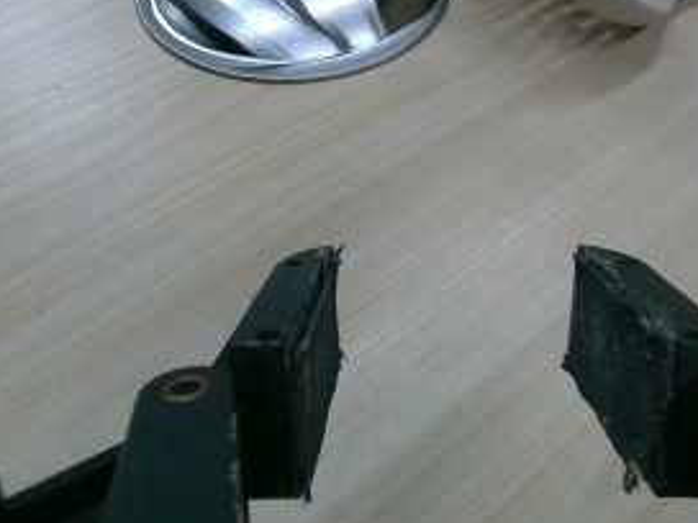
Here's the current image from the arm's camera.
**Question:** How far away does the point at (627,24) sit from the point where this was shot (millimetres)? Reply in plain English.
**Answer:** The depth of the point at (627,24) is 243 mm.

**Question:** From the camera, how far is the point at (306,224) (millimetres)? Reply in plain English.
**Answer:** The depth of the point at (306,224) is 191 mm.

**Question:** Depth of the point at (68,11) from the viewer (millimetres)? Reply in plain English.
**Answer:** The z-distance from the camera to the point at (68,11) is 255 mm.

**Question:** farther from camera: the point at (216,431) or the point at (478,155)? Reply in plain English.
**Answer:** Checking the point at (216,431) against the point at (478,155), the farther from the camera turns out to be the point at (478,155).

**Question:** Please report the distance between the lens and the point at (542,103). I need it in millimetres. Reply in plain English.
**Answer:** The range from the camera to the point at (542,103) is 218 mm.

